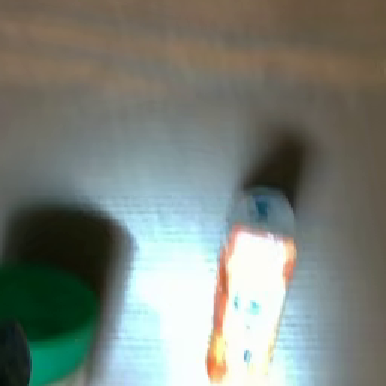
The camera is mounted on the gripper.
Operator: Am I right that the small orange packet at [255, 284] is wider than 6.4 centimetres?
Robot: Nope
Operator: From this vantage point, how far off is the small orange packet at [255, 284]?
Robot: About 19.2 centimetres
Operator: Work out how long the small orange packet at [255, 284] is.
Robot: About 8.7 centimetres
